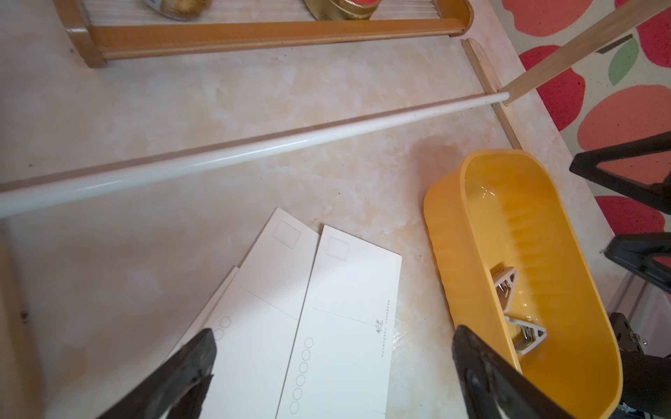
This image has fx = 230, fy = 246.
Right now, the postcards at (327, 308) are 11.4 centimeters from the gripper tips.
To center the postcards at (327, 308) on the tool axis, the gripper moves 0.4 centimeters to the left and 7.9 centimeters down.
